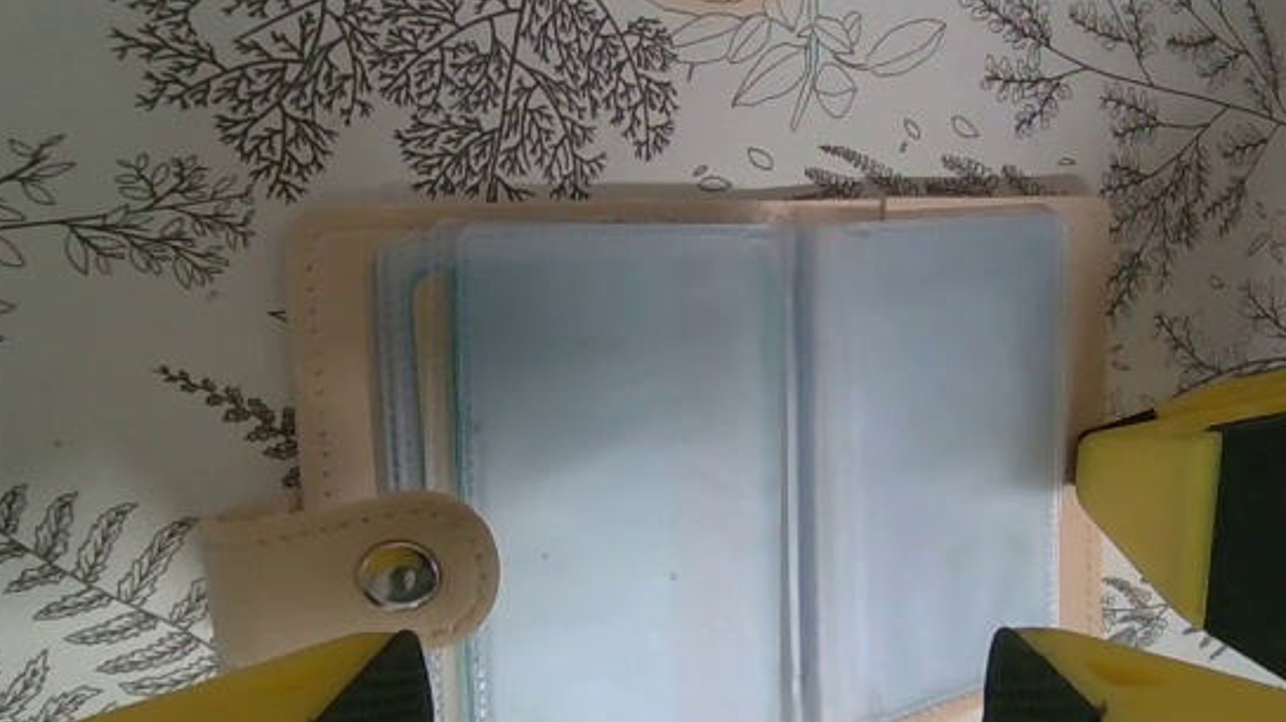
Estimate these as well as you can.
**how far between the card holder seen at [758, 454] and the round metal snap seen at [395, 572]
(Unit: cm) Reply in plain English.**
~6.5 cm

**What's the actual width across the round metal snap, in cm? Reply in plain English.**
It's about 1.0 cm across.

**What's the depth of the tan strap in this frame, in cm? Reply in plain English.**
Somewhere near 11.7 cm.

**nearer the camera? the round metal snap or the card holder seen at [758, 454]
Reply in plain English.**
The closer one is the round metal snap.

